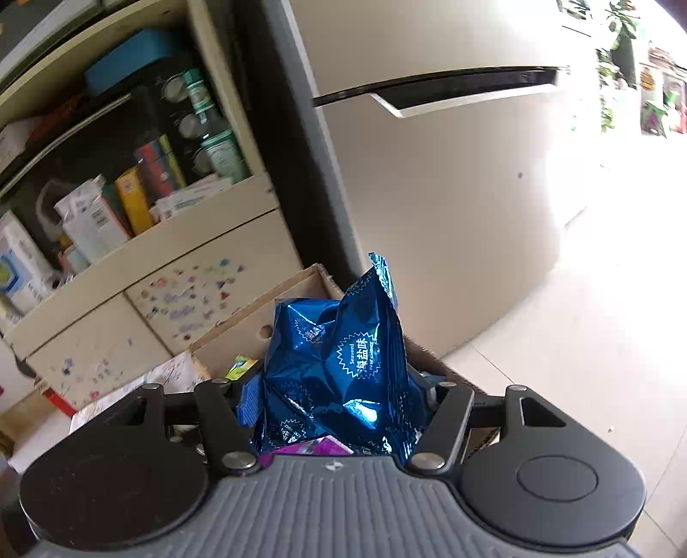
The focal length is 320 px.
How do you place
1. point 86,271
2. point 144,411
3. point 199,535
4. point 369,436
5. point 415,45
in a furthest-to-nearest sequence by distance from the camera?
1. point 86,271
2. point 415,45
3. point 369,436
4. point 144,411
5. point 199,535

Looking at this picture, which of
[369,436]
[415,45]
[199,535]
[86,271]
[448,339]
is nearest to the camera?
[199,535]

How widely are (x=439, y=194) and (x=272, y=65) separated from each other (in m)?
0.32

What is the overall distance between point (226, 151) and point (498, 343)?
70.3cm

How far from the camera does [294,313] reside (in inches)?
5.68

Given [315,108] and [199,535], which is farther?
[315,108]

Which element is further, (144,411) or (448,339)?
(448,339)

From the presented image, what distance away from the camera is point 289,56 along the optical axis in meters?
0.33

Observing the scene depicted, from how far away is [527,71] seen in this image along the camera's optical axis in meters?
0.39

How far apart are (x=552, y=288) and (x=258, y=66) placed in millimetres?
907

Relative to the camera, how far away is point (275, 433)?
0.12 metres

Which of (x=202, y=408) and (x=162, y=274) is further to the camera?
(x=162, y=274)

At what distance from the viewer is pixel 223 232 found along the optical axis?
0.43m

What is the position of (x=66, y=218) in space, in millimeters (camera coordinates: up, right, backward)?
(103, -367, -313)

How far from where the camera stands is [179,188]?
44.1 cm

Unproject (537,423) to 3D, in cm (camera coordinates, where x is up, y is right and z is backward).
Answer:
(-3.6, 5.6, -6.9)

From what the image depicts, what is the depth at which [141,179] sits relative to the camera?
393 millimetres

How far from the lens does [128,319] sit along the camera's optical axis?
422mm

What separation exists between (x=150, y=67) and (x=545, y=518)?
57.2cm

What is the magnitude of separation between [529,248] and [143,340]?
2.598 feet

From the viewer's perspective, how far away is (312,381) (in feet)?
0.41

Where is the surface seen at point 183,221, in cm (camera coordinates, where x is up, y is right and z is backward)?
(10.0, -20.9, -40.0)

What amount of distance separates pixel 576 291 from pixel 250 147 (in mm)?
903
